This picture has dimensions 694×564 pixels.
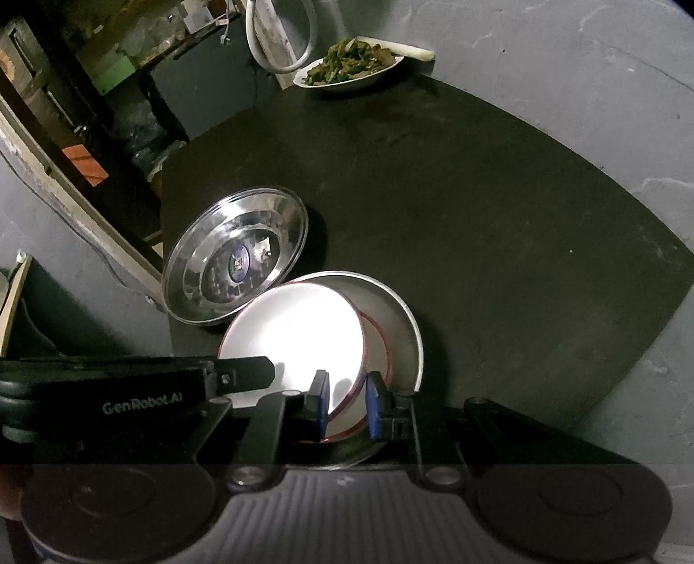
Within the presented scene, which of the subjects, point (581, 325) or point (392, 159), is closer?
point (581, 325)

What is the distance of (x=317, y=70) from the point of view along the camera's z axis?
48.7 centimetres

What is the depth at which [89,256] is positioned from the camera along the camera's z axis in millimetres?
818

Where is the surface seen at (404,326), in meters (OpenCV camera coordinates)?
(0.032, 0.025, 0.186)

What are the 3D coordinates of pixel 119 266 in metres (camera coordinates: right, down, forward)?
(-0.728, -0.059, 0.910)

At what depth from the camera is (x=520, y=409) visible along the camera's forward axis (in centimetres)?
19.5

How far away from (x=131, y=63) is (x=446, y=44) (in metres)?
1.794

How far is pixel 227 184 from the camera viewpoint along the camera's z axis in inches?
17.34

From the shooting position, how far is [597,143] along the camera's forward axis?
10.70 inches

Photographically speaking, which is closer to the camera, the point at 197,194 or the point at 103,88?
the point at 197,194

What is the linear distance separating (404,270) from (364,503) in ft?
0.802

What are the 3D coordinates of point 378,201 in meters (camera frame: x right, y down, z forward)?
(0.032, -0.081, 0.335)

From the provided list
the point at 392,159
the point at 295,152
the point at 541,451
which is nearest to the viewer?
the point at 541,451

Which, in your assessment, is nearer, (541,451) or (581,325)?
(541,451)

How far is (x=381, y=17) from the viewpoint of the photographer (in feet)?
1.549

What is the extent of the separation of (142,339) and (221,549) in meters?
1.359

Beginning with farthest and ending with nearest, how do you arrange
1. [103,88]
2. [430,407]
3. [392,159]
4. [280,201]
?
[103,88]
[392,159]
[280,201]
[430,407]

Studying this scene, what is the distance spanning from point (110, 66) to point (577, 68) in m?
2.123

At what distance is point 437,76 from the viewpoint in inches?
18.24

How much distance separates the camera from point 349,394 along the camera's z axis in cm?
14.7

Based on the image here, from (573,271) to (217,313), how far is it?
0.992 feet

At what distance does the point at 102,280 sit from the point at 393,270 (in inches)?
40.67

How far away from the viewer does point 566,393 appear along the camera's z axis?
0.189 meters
